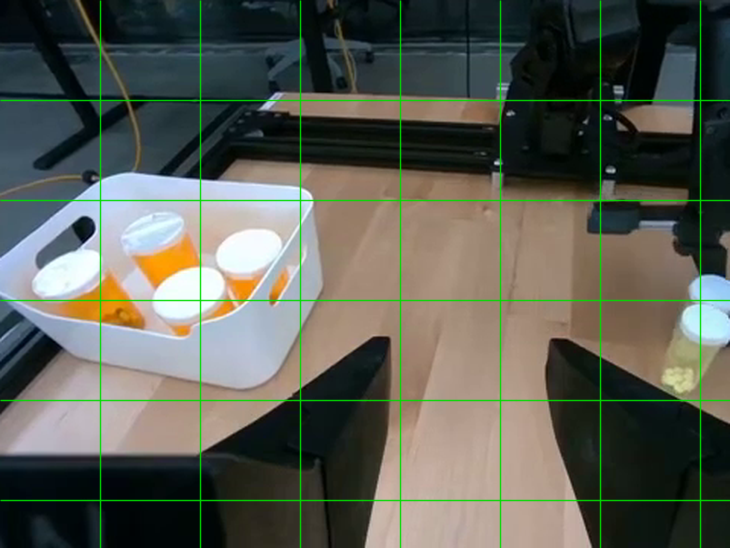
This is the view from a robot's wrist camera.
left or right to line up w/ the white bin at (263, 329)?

left

